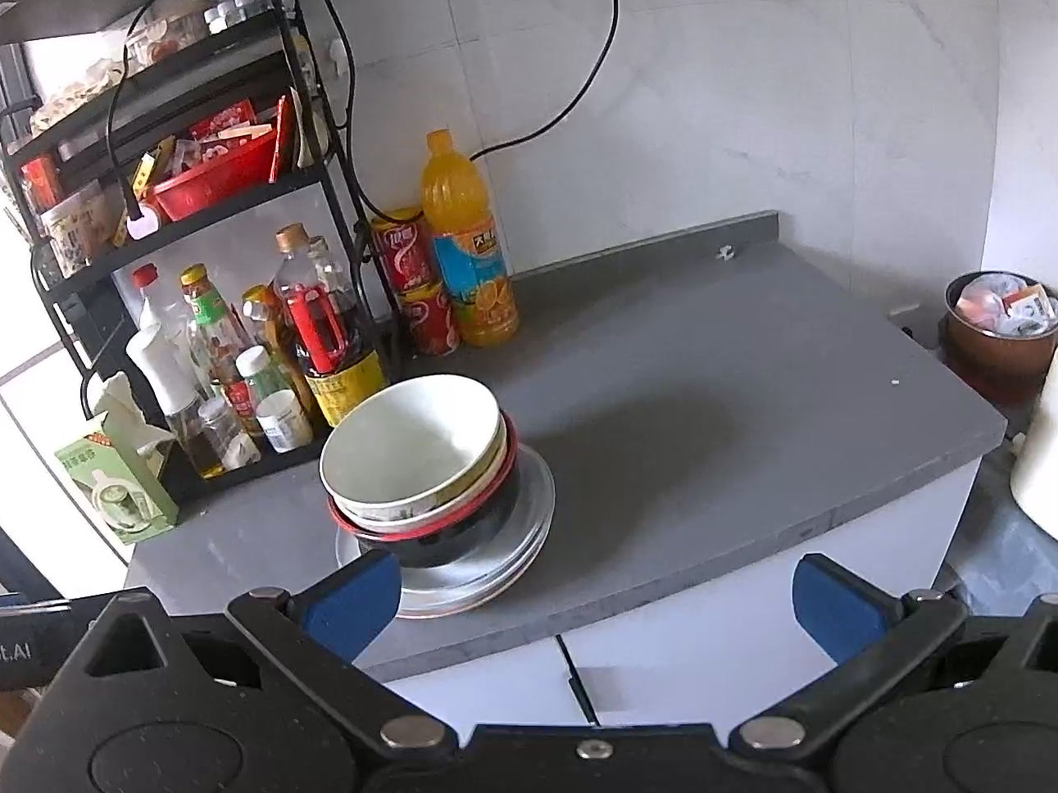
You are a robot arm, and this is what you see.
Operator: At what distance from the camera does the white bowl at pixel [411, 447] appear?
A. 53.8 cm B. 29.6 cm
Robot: A.
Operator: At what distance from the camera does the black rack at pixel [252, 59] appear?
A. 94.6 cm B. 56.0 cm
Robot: B.
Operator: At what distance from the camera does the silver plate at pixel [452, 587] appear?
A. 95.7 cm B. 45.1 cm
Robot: B.
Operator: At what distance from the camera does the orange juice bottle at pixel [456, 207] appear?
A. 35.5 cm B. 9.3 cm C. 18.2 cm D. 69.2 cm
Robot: D.
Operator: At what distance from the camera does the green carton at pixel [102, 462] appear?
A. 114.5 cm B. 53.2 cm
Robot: B.
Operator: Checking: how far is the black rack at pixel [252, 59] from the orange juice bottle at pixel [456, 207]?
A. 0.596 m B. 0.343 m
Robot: B.
